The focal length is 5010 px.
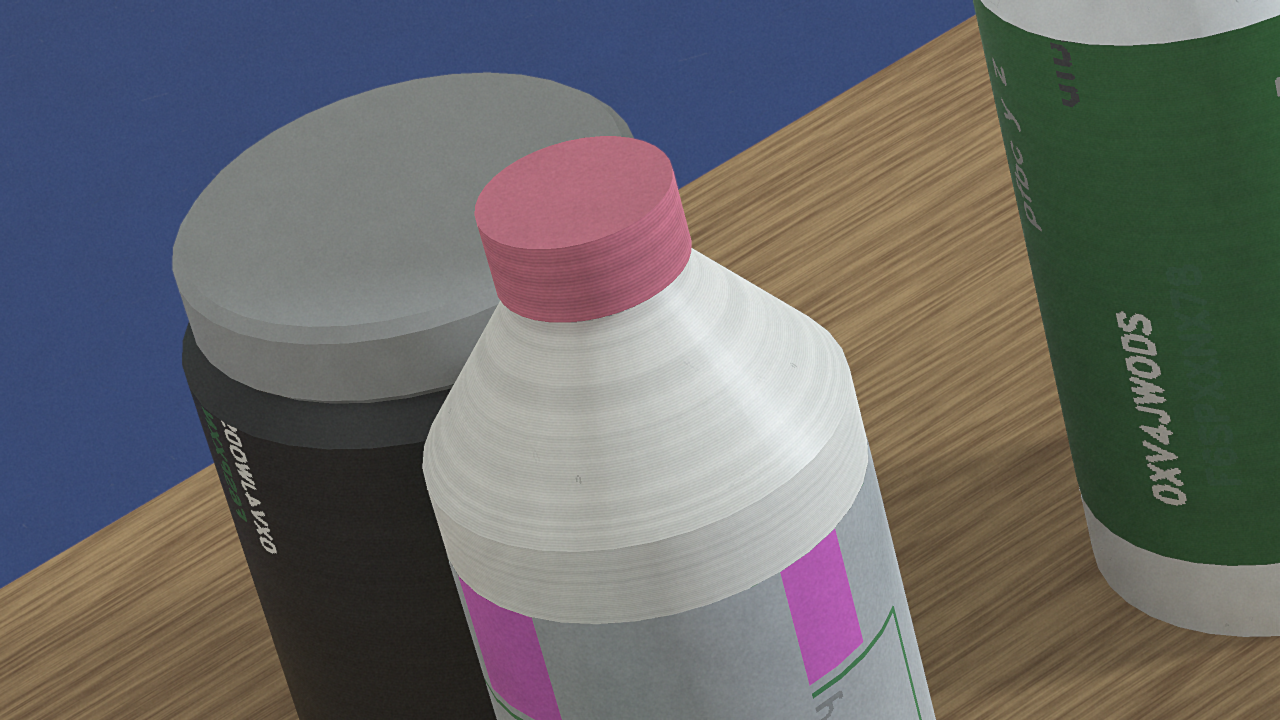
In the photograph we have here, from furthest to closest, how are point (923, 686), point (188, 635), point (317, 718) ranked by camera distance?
point (188, 635) → point (317, 718) → point (923, 686)

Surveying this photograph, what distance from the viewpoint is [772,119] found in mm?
2975

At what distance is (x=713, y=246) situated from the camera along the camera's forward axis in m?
0.975

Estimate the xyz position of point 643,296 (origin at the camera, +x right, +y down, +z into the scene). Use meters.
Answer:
(0.001, -0.009, 0.732)

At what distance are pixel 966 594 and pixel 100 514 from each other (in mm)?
1954

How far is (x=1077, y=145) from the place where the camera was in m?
0.790

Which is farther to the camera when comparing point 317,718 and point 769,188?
point 769,188

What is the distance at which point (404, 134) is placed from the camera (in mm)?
834

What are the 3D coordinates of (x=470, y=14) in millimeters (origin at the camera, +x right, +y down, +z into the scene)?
(-107, -218, 3166)

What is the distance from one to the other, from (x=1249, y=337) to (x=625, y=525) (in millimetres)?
124

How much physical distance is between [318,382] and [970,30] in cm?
26.6

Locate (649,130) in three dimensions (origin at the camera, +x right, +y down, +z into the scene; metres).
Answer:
(0.006, -0.137, 2.997)

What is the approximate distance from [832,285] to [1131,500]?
135mm

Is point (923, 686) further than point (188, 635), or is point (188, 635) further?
point (188, 635)

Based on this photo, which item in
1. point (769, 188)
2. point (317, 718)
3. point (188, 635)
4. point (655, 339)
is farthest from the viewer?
point (769, 188)

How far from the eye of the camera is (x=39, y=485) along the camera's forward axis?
9.263 ft

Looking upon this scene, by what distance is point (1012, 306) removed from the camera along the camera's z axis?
0.934m

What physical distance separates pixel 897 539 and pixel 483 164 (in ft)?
0.371

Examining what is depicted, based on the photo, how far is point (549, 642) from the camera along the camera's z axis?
74.8cm

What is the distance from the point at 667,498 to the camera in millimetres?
732

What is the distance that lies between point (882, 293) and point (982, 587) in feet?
0.326

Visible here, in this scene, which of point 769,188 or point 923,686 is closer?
point 923,686

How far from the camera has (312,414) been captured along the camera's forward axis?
79.9cm
